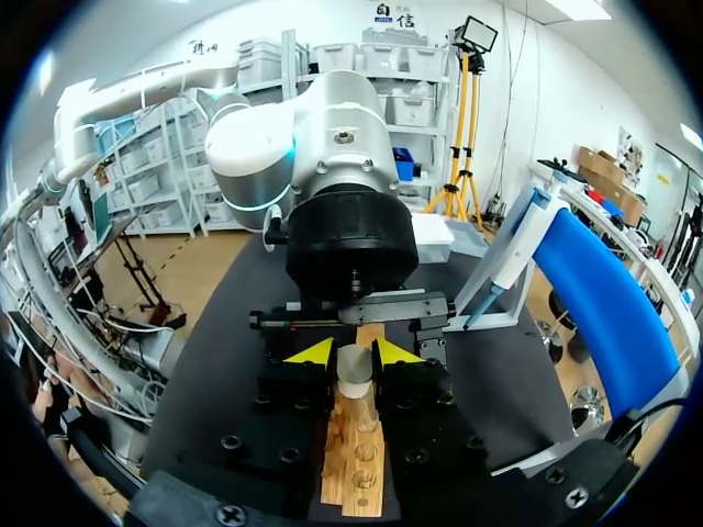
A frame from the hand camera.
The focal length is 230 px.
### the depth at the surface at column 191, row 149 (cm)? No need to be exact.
158 centimetres

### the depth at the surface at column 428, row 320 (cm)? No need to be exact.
15 centimetres

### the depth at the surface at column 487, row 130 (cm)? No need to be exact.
181 centimetres

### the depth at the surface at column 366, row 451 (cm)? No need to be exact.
16 centimetres

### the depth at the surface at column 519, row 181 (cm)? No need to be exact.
210 centimetres

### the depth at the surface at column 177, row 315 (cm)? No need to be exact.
128 centimetres

